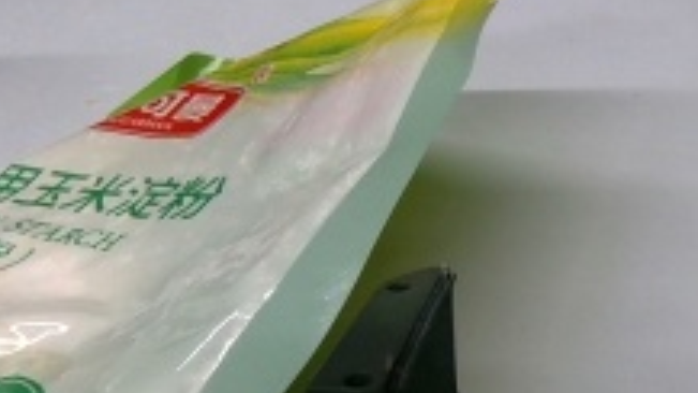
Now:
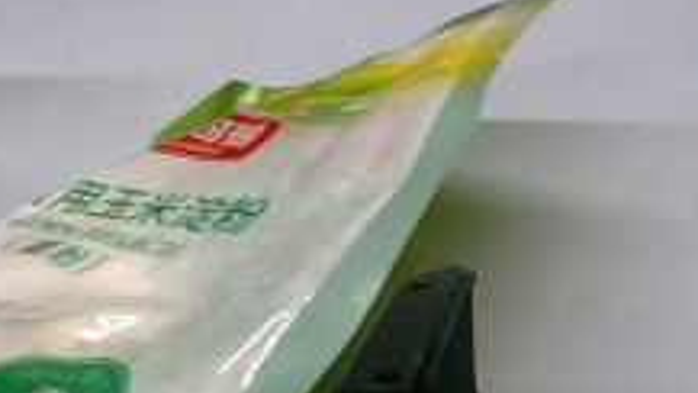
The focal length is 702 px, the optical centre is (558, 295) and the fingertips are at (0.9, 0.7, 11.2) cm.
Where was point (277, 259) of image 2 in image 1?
[233, 248]
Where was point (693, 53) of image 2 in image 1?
out of view
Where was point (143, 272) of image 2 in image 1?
[75, 268]
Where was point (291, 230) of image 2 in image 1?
[250, 213]
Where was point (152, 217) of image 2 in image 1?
[91, 204]
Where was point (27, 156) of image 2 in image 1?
out of view
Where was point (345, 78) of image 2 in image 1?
[314, 37]
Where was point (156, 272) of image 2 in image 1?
[90, 268]
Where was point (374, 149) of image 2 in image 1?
[348, 115]
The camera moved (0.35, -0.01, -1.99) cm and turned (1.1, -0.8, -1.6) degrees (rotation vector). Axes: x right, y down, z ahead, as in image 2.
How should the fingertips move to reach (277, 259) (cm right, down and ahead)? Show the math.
Same point in image 1: (233, 248)
Lens distortion: small
Corrected for the turn = (233, 248) rotated by (-1.1, 0.8, 1.6) degrees = (246, 253)
Shift in x = 246 - 277 = -31 px
Pixels from centre = 246 - 558 = -312 px
Depth = (focal length * move right - pixels from centre * move ahead) / shift = (702 * 0.35 - (-312) * (-1.99)) / (-31) = (245.7 - 620.88) / (-31) = -375.18 / (-31) = 12.1 cm
Right of the camera = (x - centre x) * depth / focal length = (277 - 558) * 12.1 / 702 = -4.8 cm
Down from the camera = (y - centre y) * depth / focal length = (259 - 295) * 12.1 / 702 = -0.6 cm
From the fingertips = (right, down, depth) - fingertips = (-4.8, -0.6, 12.1) - (0.9, 0.7, 11.2) = (-5.7, -1.3, 0.9) cm
Between the fingers? no
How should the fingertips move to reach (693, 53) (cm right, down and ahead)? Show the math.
Same point in image 1: out of view, so can't triangulate
Estimated depth ~ 26.7 cm
Right of the camera = (x - centre x) * depth / focal length = (693 - 558) * 26.7 / 702 = 5.1 cm
Down from the camera = (y - centre y) * depth / focal length = (53 - 295) * 26.7 / 702 = -9.2 cm
From the fingertips = (right, down, depth) - fingertips = (5.1, -9.2, 26.7) - (0.9, 0.7, 11.2) = (4.2, -9.9, 15.5) cm
Between the fingers? no
